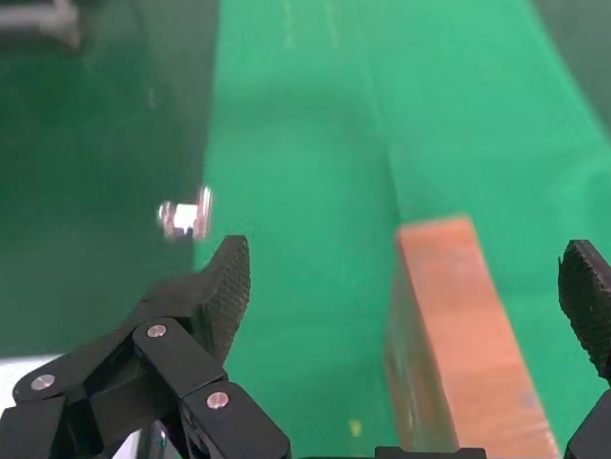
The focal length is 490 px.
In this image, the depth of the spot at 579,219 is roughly 0.566 metres.
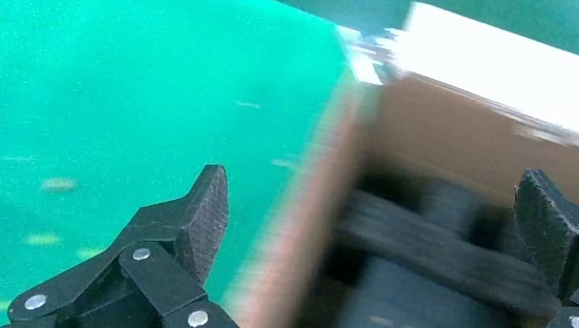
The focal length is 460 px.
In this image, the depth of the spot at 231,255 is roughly 0.469 metres.
